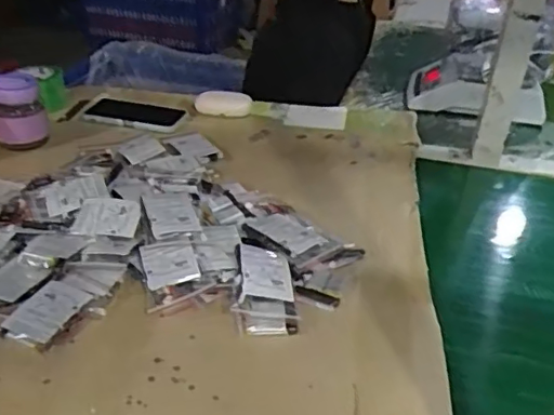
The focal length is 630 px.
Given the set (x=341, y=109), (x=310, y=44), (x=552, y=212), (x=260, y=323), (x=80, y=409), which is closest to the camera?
(x=80, y=409)

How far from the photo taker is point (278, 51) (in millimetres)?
1322

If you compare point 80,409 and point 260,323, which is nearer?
point 80,409

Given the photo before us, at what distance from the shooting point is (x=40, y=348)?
1.886 feet

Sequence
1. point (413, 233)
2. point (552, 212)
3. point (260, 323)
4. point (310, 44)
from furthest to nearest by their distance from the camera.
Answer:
point (310, 44), point (552, 212), point (413, 233), point (260, 323)

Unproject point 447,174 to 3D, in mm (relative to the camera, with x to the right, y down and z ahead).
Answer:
(267, -52, 997)

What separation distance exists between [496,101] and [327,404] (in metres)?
0.58

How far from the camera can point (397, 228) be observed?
778mm

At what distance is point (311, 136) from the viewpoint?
102.3cm

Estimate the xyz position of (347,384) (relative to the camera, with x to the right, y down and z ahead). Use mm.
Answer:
(62, 156, 557)

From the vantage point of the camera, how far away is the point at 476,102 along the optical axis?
1.13 metres

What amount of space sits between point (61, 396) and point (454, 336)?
0.38m

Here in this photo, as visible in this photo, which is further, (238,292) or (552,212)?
(552,212)

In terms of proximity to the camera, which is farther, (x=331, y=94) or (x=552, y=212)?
(x=331, y=94)

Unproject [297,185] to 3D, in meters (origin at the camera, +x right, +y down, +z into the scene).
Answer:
(0.029, -0.032, 0.908)

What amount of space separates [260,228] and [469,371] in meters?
0.26

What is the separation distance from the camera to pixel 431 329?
0.63 m

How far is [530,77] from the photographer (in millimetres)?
1084

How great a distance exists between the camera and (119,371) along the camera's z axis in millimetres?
559

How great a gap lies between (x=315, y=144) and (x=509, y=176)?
29.7cm

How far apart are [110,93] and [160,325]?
2.159 ft

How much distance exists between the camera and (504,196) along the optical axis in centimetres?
92.2

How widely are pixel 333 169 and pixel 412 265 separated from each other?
261 millimetres
